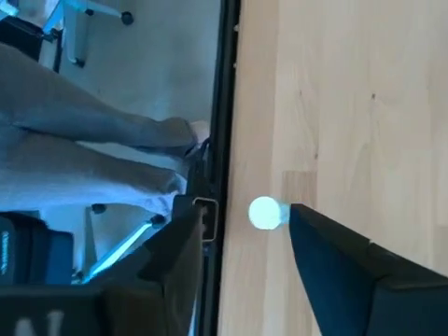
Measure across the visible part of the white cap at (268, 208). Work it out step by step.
Actual span: about 2.7 cm
Opposite edges: (268, 196), (268, 230)
Span in pixels = 230 - 196 = 34 px
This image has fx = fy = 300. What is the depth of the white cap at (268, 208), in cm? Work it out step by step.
Depth = focal length * actual span / span in pixels = 300 * 2.7 / 34 = 23.8 cm
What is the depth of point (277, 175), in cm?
31.3
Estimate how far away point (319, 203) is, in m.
0.29
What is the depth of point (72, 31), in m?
1.85
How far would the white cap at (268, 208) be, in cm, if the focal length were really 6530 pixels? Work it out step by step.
Depth = focal length * actual span / span in pixels = 6530 * 2.7 / 34 = 518.6 cm
